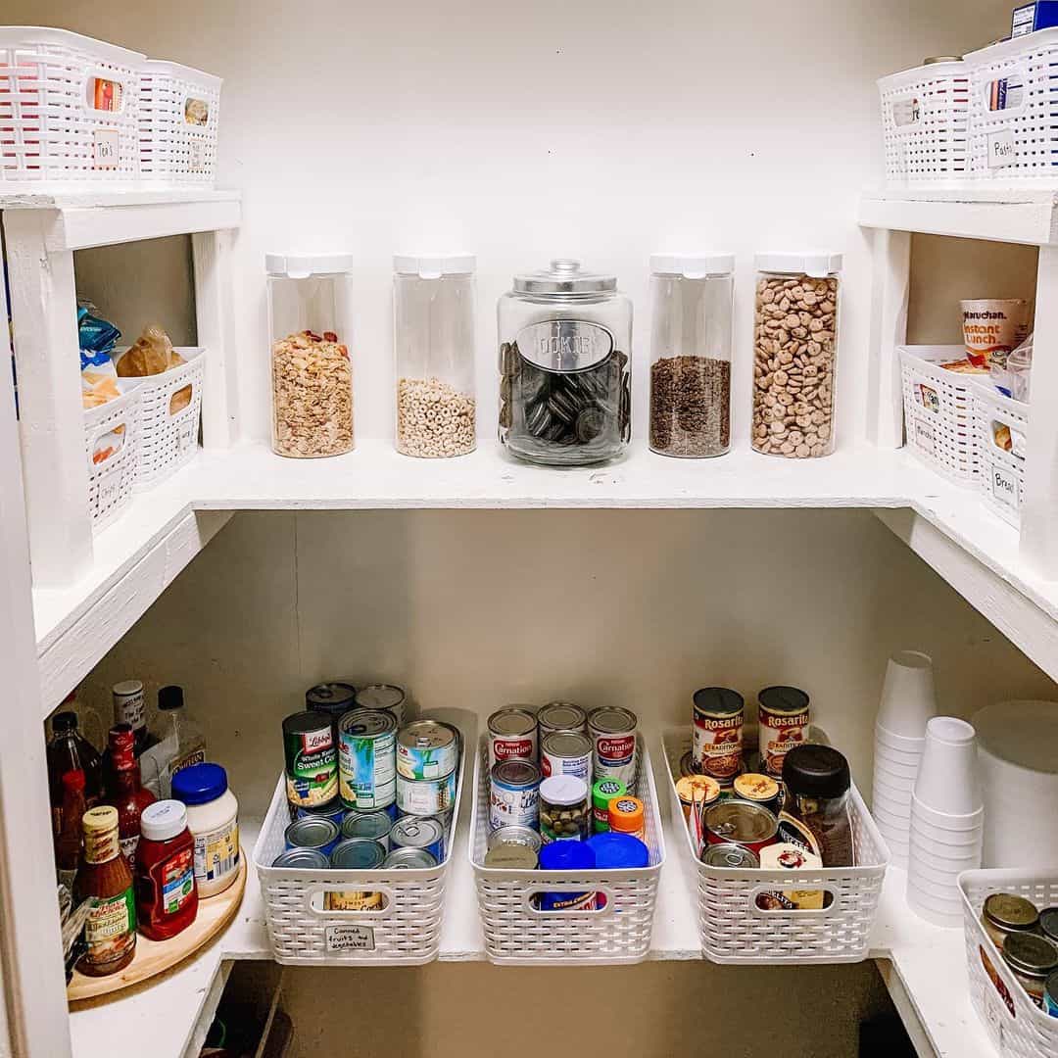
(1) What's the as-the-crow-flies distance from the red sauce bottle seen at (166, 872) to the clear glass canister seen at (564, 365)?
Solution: 0.8 meters
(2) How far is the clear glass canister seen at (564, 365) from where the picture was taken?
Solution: 2.3 meters
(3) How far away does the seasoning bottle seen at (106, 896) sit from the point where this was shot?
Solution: 2.2 meters
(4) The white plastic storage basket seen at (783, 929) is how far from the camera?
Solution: 2.2 meters
